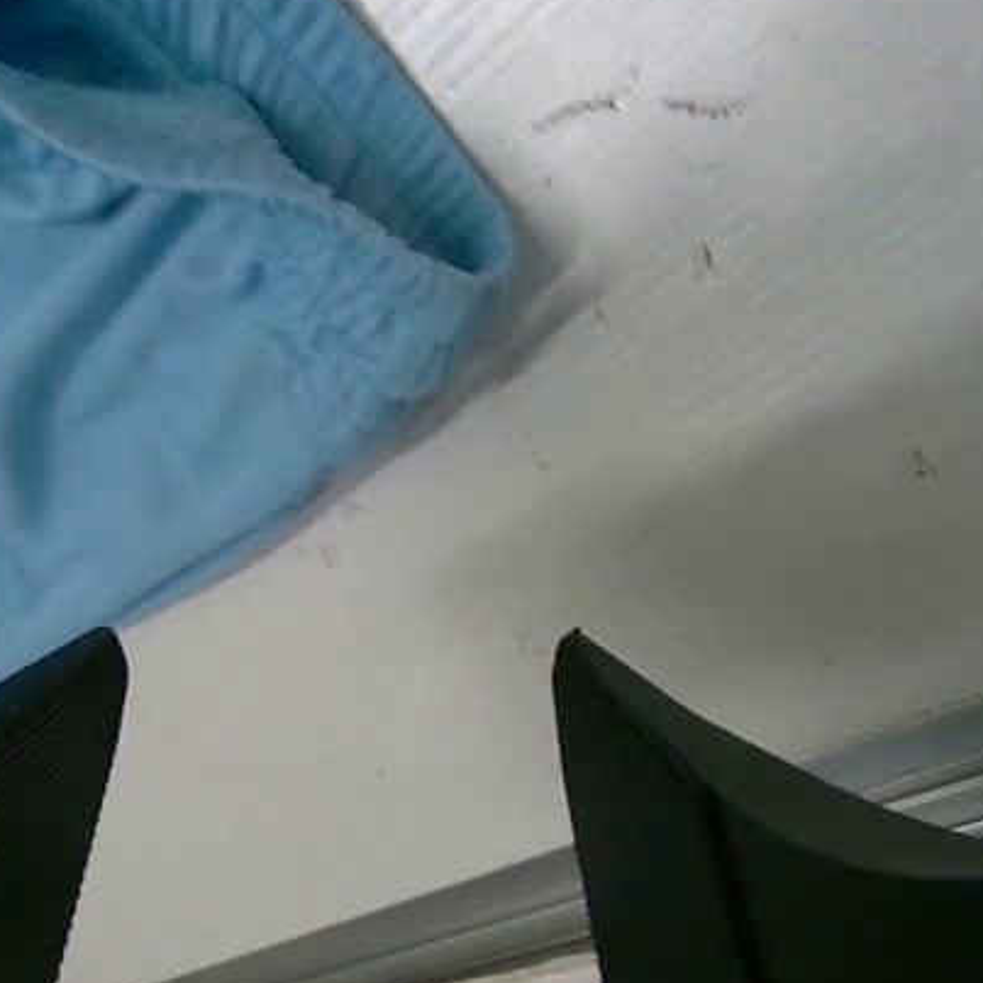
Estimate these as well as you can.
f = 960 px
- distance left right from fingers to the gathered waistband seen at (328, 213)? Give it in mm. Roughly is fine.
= left 3
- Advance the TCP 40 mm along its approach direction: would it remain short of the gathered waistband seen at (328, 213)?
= Yes
